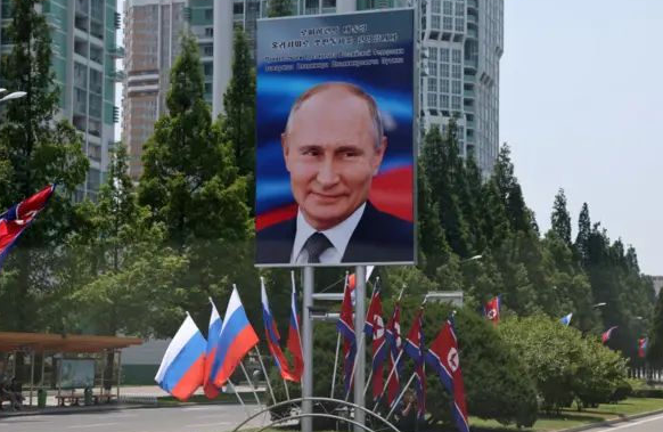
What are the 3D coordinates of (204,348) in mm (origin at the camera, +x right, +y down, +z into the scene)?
(-2925, 3043, 29618)

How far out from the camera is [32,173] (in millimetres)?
50072

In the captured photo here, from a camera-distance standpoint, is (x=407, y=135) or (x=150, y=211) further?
(x=150, y=211)

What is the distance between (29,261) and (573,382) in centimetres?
2117

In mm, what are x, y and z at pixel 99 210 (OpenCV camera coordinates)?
(-9710, -239, 53838)

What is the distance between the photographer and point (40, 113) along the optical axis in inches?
2034

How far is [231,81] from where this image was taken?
66.5m

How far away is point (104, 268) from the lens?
60.0 metres

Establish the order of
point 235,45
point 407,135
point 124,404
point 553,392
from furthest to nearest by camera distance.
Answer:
point 235,45 > point 124,404 > point 553,392 > point 407,135

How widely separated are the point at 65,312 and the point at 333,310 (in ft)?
59.3

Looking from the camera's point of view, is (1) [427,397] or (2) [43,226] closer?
(1) [427,397]

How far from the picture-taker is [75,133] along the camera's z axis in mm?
51997

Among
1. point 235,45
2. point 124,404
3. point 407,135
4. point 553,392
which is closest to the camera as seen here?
point 407,135

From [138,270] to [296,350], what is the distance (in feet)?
91.0

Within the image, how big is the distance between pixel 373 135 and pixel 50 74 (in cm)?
2672

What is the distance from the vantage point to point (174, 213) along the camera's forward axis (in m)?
60.5

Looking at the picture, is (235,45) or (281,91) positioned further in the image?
(235,45)

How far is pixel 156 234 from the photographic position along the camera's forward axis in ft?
190

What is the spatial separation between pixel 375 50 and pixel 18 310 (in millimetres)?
24949

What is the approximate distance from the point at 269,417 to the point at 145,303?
2052 cm

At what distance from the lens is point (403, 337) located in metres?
34.2

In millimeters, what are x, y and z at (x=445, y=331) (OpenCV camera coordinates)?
(2720, 2734, 30616)

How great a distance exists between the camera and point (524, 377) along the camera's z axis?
1335 inches
